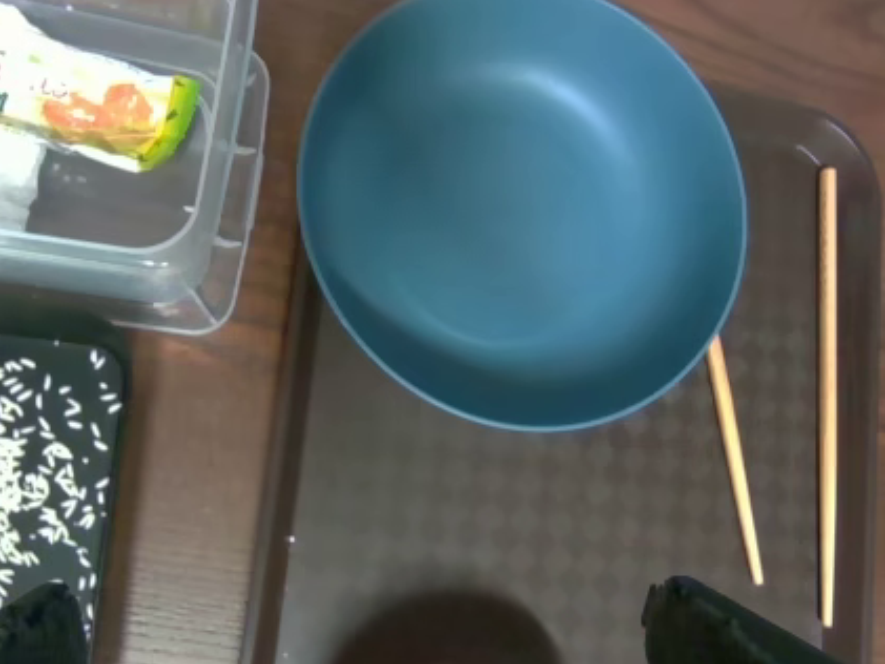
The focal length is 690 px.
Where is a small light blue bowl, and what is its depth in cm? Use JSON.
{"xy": [526, 204], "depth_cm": 34.1}
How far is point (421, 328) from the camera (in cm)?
32.3
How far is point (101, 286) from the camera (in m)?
0.289
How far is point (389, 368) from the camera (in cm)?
27.4
